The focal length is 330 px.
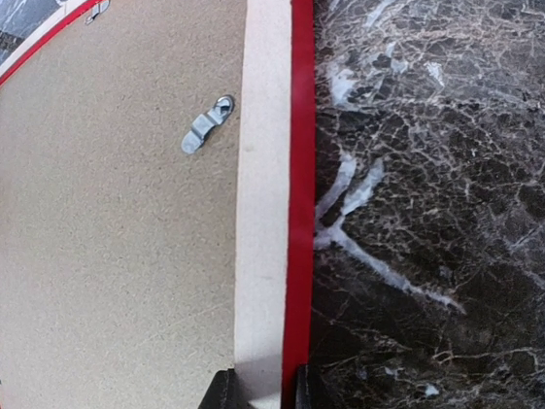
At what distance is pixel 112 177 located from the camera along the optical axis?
135 millimetres

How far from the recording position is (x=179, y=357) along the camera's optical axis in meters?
0.115

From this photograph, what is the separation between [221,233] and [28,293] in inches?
6.46

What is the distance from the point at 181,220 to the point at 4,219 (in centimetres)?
18.8

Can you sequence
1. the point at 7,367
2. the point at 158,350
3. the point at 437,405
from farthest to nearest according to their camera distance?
the point at 7,367, the point at 158,350, the point at 437,405

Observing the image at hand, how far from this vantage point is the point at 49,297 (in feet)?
0.521

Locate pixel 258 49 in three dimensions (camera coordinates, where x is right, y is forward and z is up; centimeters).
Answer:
(-0.4, 9.3, 4.7)

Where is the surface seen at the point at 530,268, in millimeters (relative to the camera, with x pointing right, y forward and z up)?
(72, 72, -17)

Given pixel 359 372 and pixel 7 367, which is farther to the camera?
pixel 7 367

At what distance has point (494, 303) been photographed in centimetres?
7.6

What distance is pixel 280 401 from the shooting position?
0.268 feet

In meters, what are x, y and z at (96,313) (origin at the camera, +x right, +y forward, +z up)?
(-0.083, 0.137, -0.051)

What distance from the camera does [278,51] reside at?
0.298 feet

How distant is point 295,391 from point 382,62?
104 millimetres

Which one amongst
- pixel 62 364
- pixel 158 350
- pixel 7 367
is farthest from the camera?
pixel 7 367

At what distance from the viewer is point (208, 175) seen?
112 mm

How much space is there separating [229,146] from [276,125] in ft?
0.083

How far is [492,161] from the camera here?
0.079 m

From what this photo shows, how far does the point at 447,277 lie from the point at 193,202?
86 mm

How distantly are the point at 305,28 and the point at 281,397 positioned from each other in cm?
11.2

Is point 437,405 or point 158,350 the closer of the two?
point 437,405

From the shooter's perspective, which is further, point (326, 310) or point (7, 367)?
point (7, 367)

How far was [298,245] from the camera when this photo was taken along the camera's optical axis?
0.091 metres
